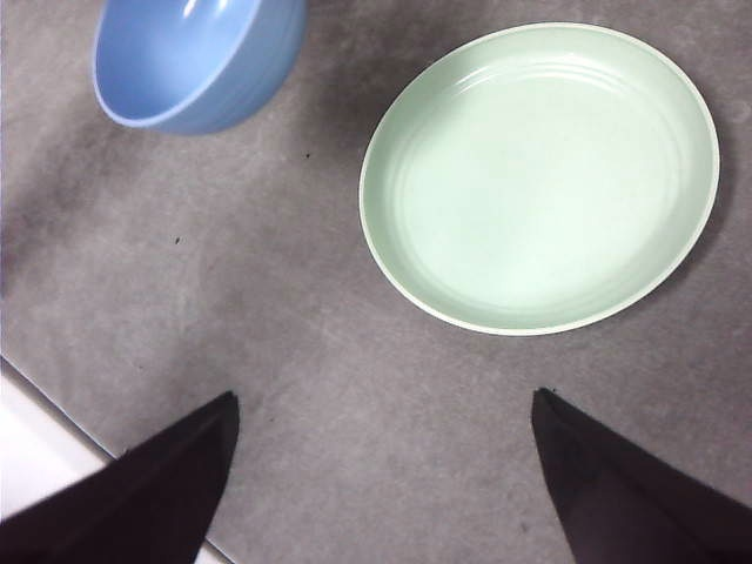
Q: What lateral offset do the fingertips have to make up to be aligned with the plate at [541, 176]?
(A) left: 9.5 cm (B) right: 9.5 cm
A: B
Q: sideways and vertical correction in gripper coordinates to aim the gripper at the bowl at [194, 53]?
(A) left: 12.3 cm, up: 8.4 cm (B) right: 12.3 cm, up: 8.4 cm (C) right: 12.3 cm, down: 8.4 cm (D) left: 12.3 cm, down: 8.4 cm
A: A
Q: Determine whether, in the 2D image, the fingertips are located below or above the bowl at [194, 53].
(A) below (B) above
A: A
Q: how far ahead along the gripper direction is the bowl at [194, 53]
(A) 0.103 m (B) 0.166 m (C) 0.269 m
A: C
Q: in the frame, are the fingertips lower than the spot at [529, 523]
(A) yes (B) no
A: B
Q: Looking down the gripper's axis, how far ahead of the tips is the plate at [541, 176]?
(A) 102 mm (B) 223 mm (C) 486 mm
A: B
